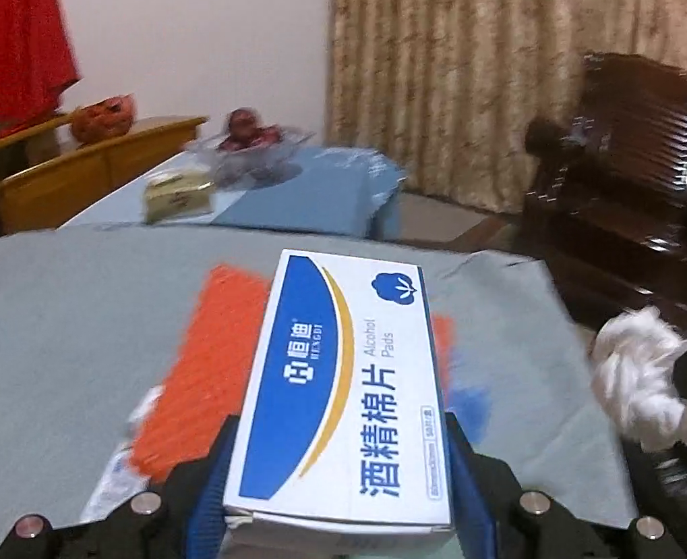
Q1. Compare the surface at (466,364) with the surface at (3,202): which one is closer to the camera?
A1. That would be the surface at (466,364).

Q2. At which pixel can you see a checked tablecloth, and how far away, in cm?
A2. I can't spot any checked tablecloth.

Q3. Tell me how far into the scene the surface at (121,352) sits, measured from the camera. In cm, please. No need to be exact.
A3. I'd estimate 35 cm.

